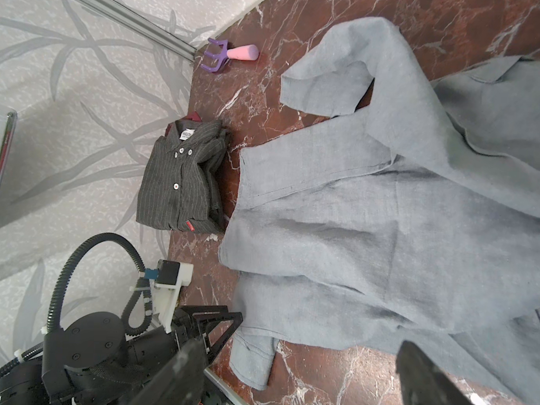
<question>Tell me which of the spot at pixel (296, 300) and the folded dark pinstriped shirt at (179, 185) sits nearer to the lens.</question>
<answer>The spot at pixel (296, 300).</answer>
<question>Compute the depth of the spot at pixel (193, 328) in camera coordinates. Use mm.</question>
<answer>377 mm.</answer>
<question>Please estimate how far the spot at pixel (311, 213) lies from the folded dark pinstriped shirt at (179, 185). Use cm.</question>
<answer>33.6 cm.</answer>
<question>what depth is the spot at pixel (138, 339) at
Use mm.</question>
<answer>365 mm.</answer>
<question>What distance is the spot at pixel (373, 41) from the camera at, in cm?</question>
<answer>28.2 cm.</answer>
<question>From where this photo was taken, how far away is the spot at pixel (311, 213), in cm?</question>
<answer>38.0 cm.</answer>
